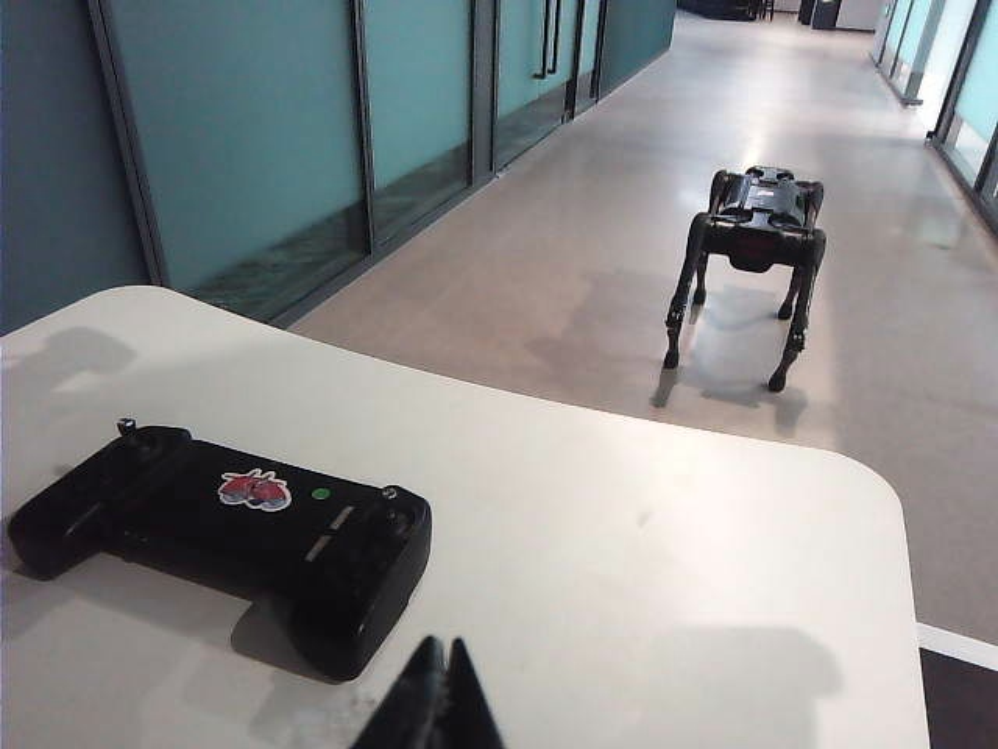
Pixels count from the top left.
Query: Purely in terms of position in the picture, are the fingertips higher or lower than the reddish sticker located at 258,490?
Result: lower
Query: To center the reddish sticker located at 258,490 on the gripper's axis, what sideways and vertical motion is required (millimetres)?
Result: left by 147 millimetres and down by 202 millimetres
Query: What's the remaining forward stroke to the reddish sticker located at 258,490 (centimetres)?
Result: around 26.2 centimetres
